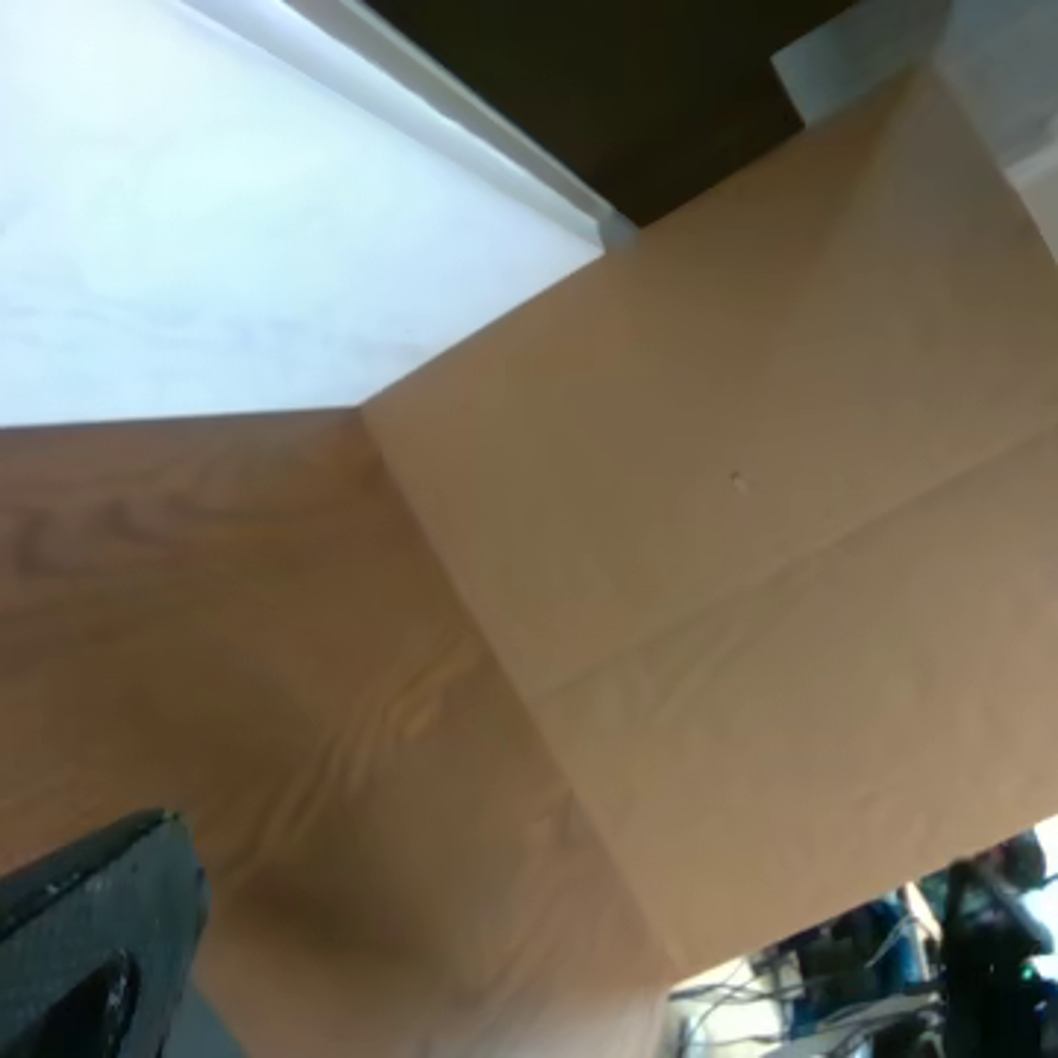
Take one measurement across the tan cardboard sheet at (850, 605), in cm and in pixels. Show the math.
True size ≈ 80.2 cm
Opposite edges: (649, 228), (978, 846)
Size in pixels = sqrt((978 - 649)^2 + (846 - 228)^2) = 700 px
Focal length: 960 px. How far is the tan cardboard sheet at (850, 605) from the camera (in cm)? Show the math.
Depth = focal length * true size / size in pixels = 960 * 80.2 / 700 = 110.0 cm
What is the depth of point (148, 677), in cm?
65.4
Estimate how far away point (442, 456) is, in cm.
113.1
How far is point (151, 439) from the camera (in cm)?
77.8
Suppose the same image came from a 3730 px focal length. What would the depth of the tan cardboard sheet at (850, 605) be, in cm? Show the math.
Depth = focal length * true size / size in pixels = 3730 * 80.2 / 700 = 427.4 cm
